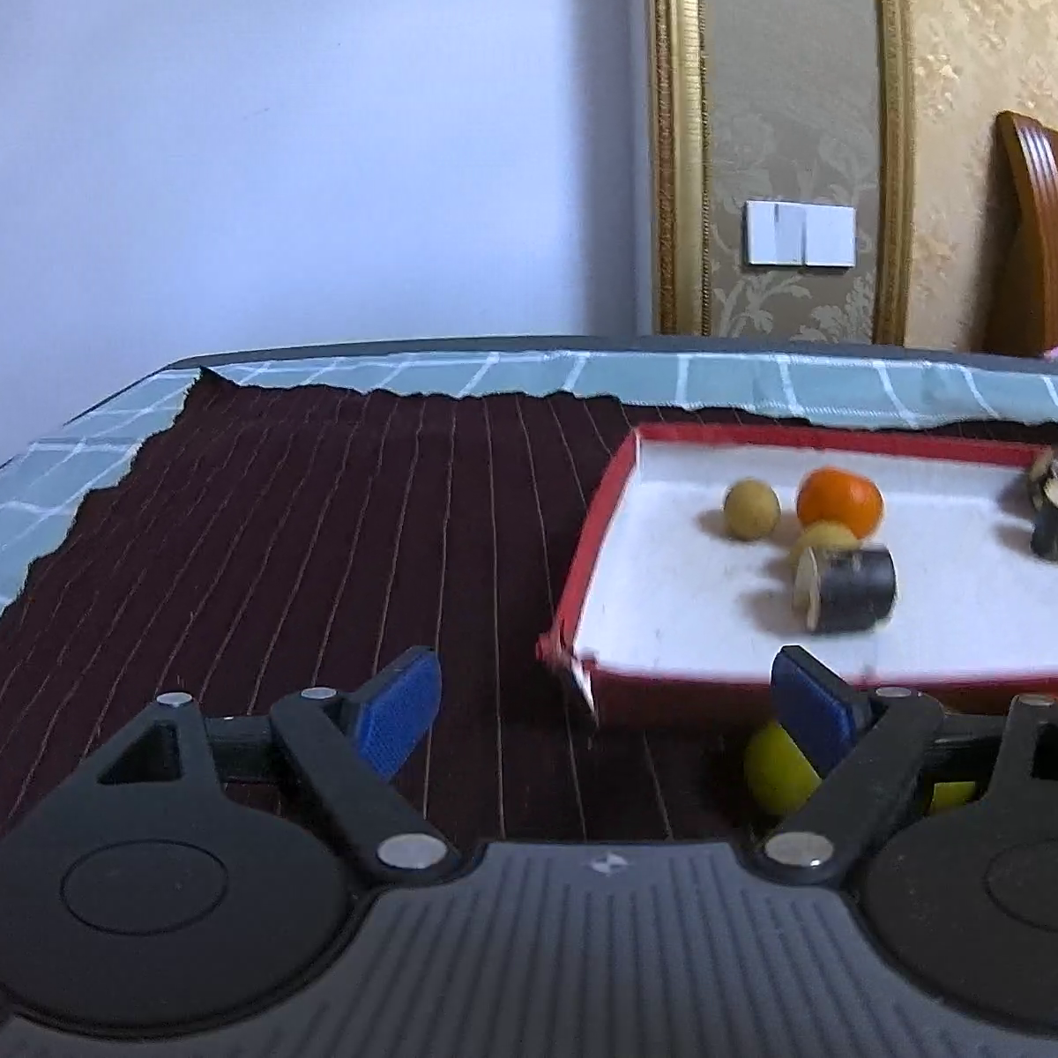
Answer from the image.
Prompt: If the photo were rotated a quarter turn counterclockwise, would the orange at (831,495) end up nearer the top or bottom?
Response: Top.

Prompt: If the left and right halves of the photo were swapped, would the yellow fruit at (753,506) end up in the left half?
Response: Yes.

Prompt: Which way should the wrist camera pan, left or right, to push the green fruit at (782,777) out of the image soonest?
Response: Left.

